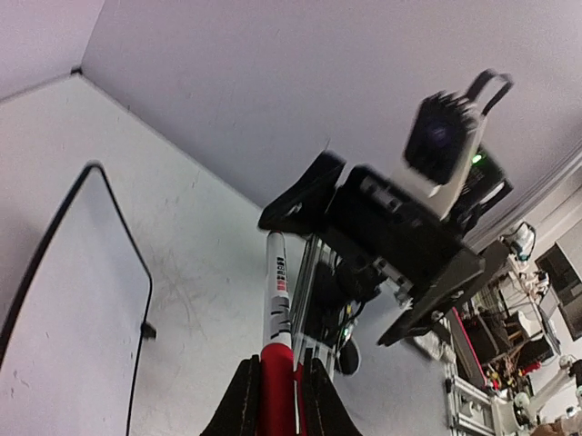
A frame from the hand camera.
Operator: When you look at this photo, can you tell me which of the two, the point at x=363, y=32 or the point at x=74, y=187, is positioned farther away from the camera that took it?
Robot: The point at x=363, y=32 is more distant.
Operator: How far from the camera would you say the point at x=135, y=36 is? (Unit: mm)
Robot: Depth: 563 millimetres.
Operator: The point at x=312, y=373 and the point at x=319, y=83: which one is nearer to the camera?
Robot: I'd say the point at x=312, y=373.
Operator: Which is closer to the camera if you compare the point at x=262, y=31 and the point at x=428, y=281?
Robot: The point at x=428, y=281 is closer.
